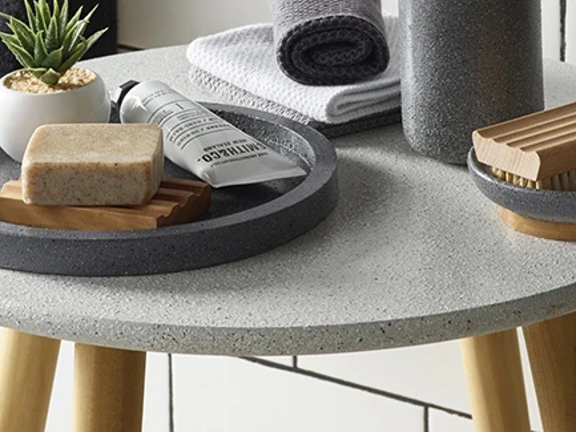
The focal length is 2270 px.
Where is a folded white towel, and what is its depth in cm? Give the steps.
Location: (277, 89)
Endpoints: (186, 55), (399, 97)
Span in pixels = √((399 - 186)² + (97 - 55)²) = 217 px
Physical span ≈ 13.6 cm
Distance from the camera = focal length × physical span / span in pixels = 2270 × 13.6 / 217 = 142.3 cm
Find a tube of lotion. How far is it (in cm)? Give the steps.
Location: (202, 137)
Endpoints: (121, 92), (303, 174)
Span in pixels = √((303 - 121)² + (174 - 92)²) = 200 px
Physical span ≈ 11.6 cm
Distance from the camera = focal length × physical span / span in pixels = 2270 × 11.6 / 200 = 131.7 cm
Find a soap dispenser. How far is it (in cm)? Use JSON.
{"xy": [467, 8], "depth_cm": 128.5}
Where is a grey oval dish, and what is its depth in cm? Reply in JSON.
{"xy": [123, 251], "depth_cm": 120.8}
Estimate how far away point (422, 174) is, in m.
1.329
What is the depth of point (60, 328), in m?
1.181
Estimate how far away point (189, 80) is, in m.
1.490
